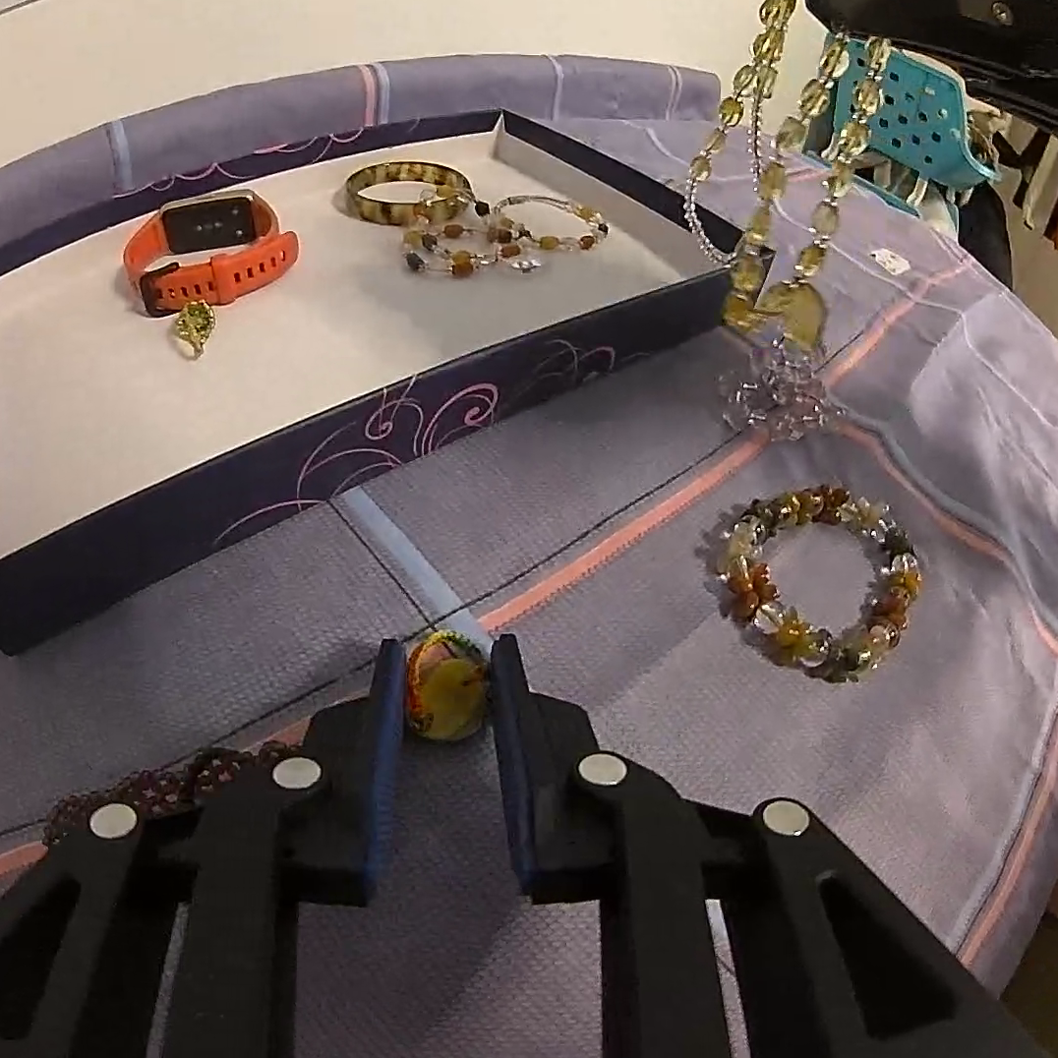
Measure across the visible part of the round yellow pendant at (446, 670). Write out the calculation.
Real size ≈ 2.3 cm
Opposite edges: (446, 630), (446, 742)
Size in pixels = 742 − 630 = 112 px
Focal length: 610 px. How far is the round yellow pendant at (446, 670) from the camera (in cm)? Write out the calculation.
Depth = focal length × real size / size in pixels = 610 × 2.3 / 112 = 12.5 cm
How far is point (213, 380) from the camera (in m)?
0.181
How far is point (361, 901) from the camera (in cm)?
6.4
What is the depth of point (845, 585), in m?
0.146
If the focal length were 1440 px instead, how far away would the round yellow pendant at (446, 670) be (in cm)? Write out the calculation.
Depth = focal length × real size / size in pixels = 1440 × 2.3 / 112 = 29.6 cm
